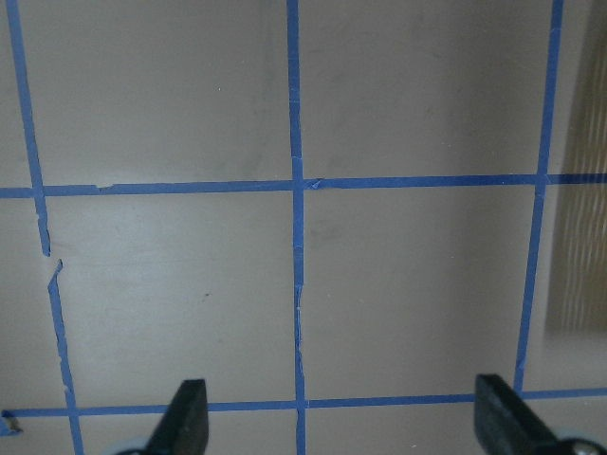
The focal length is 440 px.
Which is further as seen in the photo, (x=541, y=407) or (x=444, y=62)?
(x=541, y=407)

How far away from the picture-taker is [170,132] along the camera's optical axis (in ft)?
1.316

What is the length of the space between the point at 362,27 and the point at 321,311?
0.891 ft

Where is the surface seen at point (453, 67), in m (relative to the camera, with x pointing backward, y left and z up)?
(-0.397, -0.134, 0.146)

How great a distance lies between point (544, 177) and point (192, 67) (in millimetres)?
346

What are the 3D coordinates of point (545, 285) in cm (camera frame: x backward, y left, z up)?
(-45.3, -24.9, -5.9)

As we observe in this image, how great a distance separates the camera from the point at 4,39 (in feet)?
1.238

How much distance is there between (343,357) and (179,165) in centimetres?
25.7

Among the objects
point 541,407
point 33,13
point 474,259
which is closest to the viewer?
point 33,13

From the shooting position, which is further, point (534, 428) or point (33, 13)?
point (33, 13)

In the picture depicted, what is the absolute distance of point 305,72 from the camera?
15.47 inches

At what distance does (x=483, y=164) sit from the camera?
16.52 inches

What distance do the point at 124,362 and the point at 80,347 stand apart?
0.154ft

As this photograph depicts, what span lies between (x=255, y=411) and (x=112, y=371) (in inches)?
6.16

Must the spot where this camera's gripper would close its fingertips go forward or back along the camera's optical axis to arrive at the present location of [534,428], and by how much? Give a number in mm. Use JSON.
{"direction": "back", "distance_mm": 49}

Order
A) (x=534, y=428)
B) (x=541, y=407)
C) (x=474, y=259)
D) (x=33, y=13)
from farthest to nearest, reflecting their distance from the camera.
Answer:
(x=541, y=407), (x=474, y=259), (x=33, y=13), (x=534, y=428)

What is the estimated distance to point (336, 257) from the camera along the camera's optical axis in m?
0.437

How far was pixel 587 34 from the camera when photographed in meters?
0.394

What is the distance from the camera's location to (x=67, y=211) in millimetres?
416

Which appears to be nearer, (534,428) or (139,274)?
(534,428)

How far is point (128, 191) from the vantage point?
16.27 inches

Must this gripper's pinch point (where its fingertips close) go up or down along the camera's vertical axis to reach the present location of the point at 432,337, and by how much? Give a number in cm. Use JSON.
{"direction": "down", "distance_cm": 5.7}

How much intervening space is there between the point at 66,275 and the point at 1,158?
12.2 centimetres

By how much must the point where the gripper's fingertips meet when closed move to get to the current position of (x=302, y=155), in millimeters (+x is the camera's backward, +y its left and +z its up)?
(-251, 15, 126)

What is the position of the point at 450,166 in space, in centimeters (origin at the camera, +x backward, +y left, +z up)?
(-41.9, -13.8, 6.0)

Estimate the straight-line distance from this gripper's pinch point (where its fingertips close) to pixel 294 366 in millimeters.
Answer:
318

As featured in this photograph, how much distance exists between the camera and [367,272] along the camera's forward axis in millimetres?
442
